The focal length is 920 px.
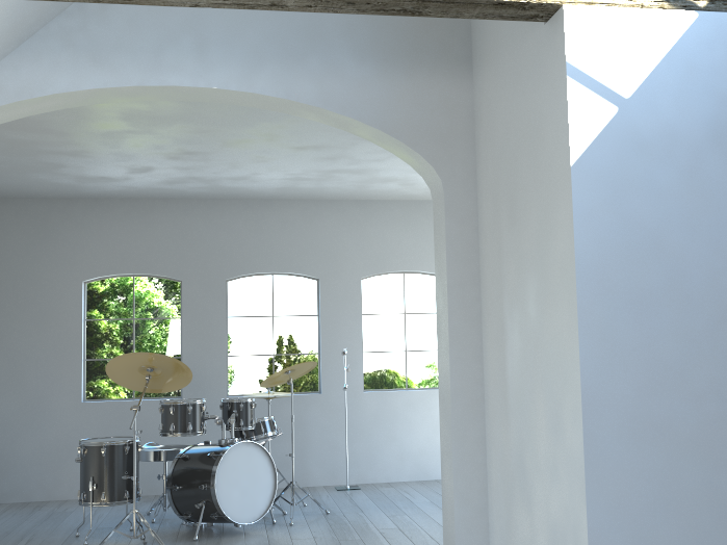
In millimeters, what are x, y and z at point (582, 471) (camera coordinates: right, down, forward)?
(767, 696, 3201)

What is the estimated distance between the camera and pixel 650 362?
128 inches

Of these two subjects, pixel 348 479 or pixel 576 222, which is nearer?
pixel 576 222

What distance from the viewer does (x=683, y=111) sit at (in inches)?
132

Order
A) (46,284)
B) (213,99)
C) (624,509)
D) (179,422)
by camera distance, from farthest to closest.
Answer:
1. (46,284)
2. (179,422)
3. (213,99)
4. (624,509)

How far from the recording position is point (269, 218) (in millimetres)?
9577

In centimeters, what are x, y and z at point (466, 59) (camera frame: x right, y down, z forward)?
(52, -107, 460)

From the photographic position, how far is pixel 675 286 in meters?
3.29

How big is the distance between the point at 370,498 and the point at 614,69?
593 cm

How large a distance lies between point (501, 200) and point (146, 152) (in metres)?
3.97

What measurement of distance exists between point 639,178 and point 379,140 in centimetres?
168

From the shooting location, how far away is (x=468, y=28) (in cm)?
461

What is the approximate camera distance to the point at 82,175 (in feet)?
26.7

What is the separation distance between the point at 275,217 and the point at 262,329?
1.16 metres

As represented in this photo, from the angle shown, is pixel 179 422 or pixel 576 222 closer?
pixel 576 222

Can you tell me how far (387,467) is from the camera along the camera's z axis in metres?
9.51

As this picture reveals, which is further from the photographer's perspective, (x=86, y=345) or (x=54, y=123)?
(x=86, y=345)

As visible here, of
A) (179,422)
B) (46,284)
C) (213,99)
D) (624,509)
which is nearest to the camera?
(624,509)

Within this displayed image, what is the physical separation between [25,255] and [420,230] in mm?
3971

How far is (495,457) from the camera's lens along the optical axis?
14.0 ft

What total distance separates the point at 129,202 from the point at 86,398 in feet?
6.54

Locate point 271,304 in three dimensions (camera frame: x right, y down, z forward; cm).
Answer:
(-94, 33, 960)

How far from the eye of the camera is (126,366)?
6.81 metres
